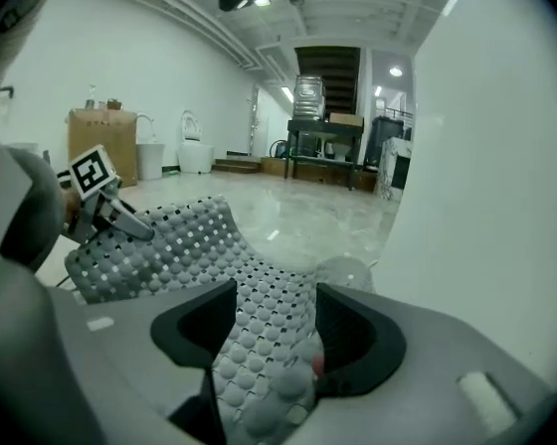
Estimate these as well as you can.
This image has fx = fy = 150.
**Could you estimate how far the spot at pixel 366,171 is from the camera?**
1.95 m

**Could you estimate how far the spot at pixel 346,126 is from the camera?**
1.61 m

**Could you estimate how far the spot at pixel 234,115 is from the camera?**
2.46 m

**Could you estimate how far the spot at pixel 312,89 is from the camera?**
1.96 m

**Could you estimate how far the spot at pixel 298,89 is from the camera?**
2.04 m

